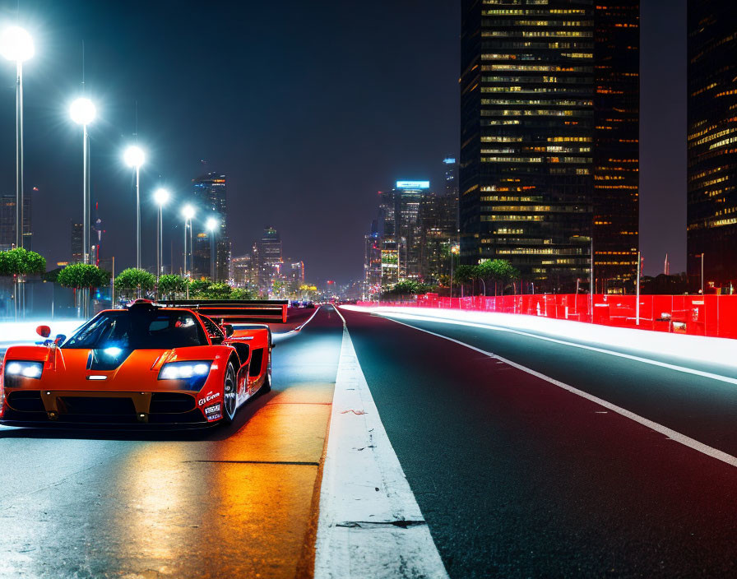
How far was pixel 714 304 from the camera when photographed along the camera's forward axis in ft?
60.2

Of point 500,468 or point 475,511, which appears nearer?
point 475,511

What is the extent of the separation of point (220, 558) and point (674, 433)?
17.4 feet

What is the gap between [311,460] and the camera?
5723 millimetres

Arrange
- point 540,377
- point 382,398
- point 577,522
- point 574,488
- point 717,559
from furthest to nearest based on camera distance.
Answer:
point 540,377 > point 382,398 > point 574,488 > point 577,522 > point 717,559

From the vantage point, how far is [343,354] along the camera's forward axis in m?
15.9

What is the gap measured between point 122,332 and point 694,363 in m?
12.8

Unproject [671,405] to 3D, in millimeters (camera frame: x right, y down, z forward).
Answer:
(4140, 1590, 8664)

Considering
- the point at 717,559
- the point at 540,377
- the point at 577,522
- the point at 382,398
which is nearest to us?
the point at 717,559

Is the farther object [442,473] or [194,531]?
[442,473]

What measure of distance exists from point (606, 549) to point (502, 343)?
1842 cm

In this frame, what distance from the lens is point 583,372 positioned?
1288 centimetres

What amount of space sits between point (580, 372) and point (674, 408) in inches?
168

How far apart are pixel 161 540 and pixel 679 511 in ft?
10.8

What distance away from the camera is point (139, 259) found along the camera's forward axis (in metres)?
46.8

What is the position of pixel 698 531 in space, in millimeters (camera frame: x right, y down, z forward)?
(1982, 1454, 3807)

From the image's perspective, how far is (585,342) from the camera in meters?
22.3

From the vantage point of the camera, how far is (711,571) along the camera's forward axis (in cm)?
321

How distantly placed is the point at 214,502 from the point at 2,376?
11.5 ft

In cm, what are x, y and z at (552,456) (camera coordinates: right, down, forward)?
(168, 152, 580)

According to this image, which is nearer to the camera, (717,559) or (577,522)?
(717,559)

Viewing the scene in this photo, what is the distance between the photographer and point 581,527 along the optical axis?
3.88 m

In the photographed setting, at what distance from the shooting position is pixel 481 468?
17.6ft
